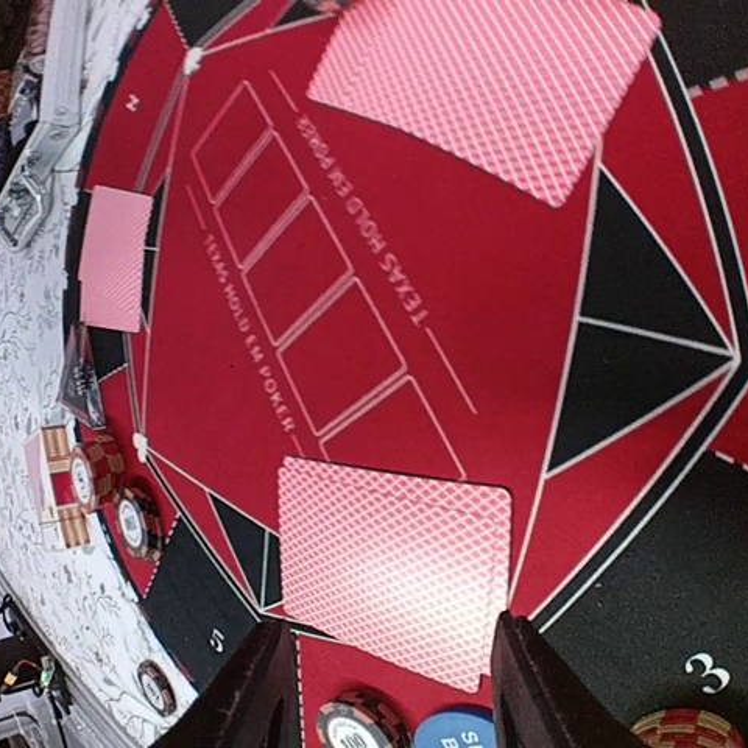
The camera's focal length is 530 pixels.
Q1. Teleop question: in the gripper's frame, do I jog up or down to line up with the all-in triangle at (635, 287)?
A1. up

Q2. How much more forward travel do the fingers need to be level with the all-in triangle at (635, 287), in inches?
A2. 2.1

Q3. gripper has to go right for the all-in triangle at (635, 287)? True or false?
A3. true

